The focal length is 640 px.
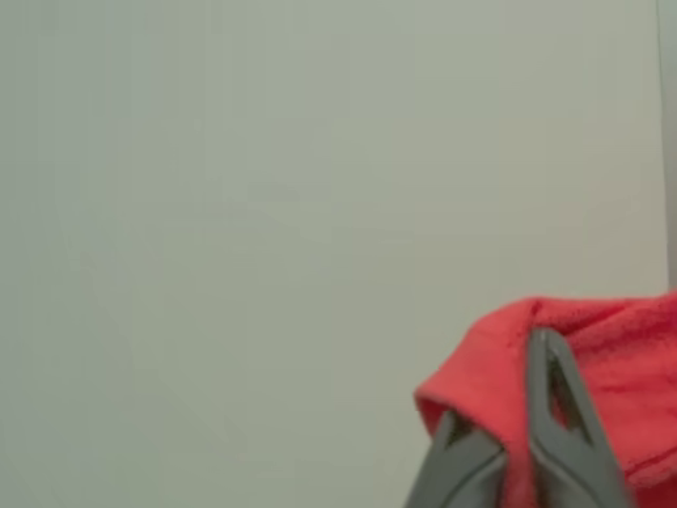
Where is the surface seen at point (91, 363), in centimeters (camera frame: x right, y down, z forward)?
(-14.6, 6.8, 42.7)

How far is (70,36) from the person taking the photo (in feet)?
1.370

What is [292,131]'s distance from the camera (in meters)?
0.403

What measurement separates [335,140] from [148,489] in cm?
24.8

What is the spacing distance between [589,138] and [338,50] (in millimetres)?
157

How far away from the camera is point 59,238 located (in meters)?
0.426

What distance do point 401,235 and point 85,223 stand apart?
18.5 cm

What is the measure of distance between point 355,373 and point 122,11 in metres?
0.247

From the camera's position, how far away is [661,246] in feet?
1.204

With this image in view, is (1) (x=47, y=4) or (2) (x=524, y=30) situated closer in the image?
(2) (x=524, y=30)

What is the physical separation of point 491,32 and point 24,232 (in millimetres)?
299

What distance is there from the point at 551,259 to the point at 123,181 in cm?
25.9

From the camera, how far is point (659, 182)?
0.366 meters

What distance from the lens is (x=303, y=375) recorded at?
40.9 centimetres

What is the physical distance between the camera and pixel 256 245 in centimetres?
41.0

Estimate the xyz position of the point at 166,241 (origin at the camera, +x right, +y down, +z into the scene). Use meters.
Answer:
(-0.098, -0.006, 0.417)

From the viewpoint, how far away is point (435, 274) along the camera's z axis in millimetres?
394

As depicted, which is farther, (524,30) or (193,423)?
(193,423)

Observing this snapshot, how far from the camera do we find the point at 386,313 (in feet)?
1.311

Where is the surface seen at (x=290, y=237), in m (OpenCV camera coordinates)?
(-0.027, -0.009, 0.407)
